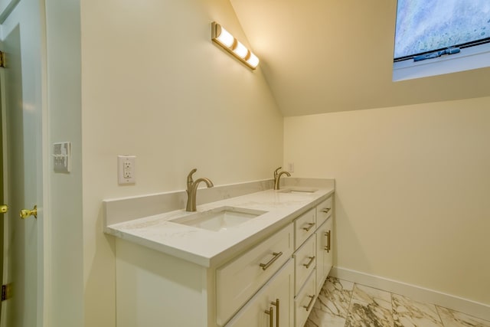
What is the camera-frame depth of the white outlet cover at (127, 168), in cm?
92.1
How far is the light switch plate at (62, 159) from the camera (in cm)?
88.3
